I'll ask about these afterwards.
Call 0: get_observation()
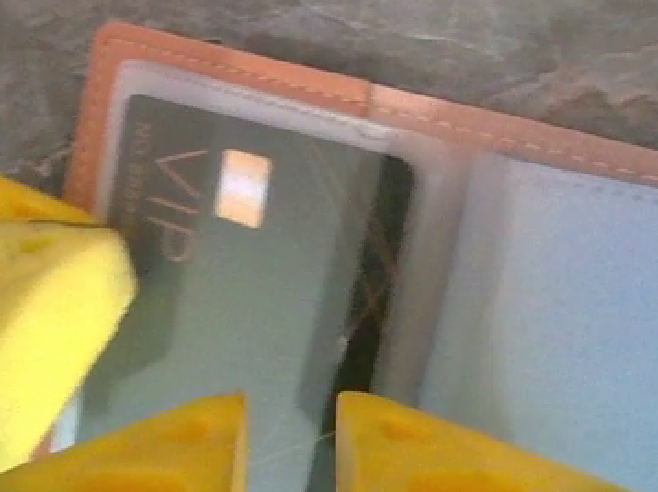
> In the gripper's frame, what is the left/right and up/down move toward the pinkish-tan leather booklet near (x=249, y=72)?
Left 0.8 centimeters, then up 3.2 centimeters
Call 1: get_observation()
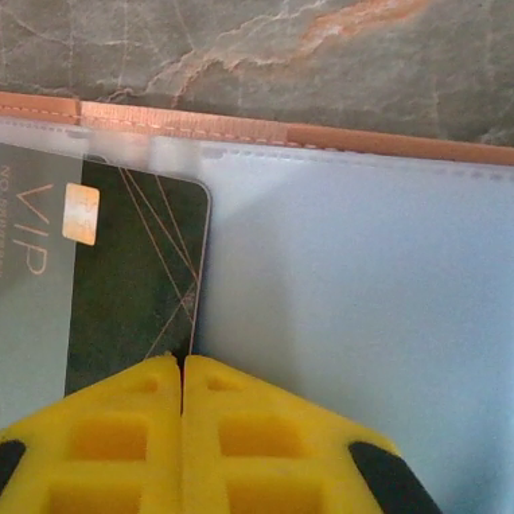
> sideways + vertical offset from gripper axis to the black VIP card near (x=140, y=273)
Left 0.9 centimeters, then up 1.5 centimeters
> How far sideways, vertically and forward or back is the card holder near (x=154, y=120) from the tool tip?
Left 0.6 centimeters, then up 4.0 centimeters, then forward 2.7 centimeters
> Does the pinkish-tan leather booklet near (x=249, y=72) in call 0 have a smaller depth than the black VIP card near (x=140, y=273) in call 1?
No
